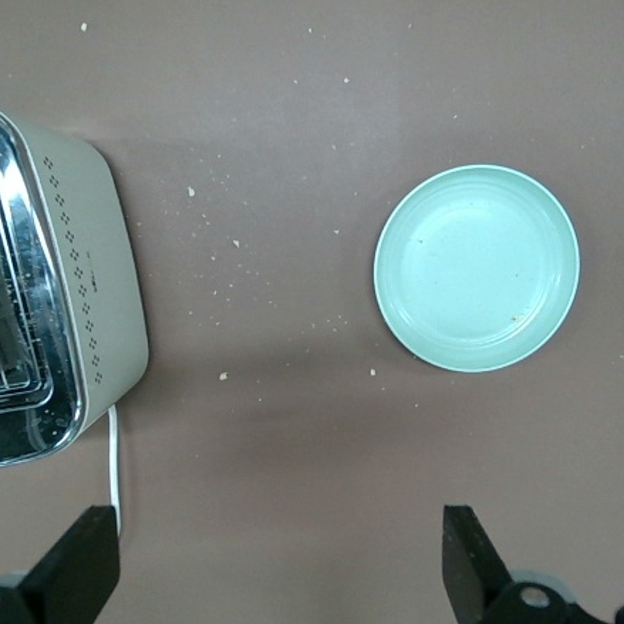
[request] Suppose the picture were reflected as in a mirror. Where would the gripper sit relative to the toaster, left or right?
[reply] Left.
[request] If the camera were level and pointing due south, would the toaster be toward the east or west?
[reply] East.
